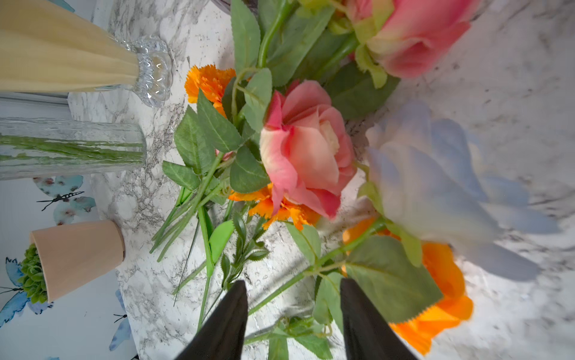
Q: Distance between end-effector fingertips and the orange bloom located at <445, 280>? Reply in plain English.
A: Straight-line range from the fingertips to the orange bloom located at <445, 280>: 84 millimetres.
